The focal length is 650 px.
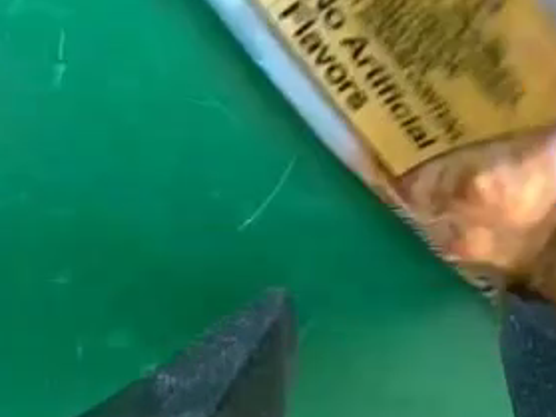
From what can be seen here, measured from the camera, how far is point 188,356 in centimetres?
7.9

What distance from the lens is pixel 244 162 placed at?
89 mm

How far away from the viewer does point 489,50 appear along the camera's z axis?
0.08 meters

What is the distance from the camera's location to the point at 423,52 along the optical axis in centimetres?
8.1

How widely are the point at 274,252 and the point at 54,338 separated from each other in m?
0.03

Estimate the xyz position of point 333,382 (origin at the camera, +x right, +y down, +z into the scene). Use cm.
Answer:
(0.9, 2.6, 9.8)

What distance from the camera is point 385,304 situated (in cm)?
9.6

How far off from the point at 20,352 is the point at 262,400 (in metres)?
0.04

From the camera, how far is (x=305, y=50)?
0.266ft

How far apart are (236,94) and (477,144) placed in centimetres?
3.3

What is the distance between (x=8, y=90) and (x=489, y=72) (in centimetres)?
6.2

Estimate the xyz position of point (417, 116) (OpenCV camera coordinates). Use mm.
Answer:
(19, -12, 84)

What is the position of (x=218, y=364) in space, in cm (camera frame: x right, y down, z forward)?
(-0.7, 1.8, 7.7)

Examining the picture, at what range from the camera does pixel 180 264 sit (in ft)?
0.30

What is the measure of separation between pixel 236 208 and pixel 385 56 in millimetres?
29

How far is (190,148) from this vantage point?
0.288 ft

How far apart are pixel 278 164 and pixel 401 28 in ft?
0.08

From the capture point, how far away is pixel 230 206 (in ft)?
0.29
